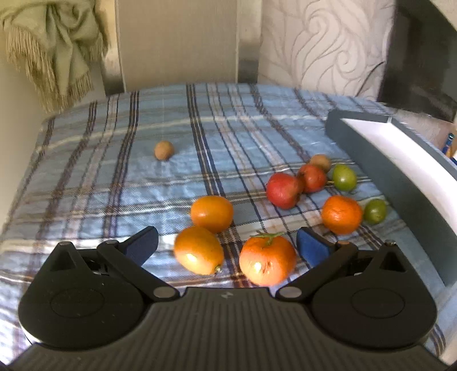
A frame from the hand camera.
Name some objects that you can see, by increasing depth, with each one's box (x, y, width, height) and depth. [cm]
- green fruit: [364, 199, 23, 25]; 17.0 cm
- red fruit: [266, 173, 36, 36]; 18.4 cm
- red fruit: [297, 164, 30, 29]; 20.0 cm
- green fruit: [332, 164, 25, 28]; 20.6 cm
- beige chair: [97, 0, 165, 94]; 40.0 cm
- beige chair: [258, 0, 136, 99]; 51.2 cm

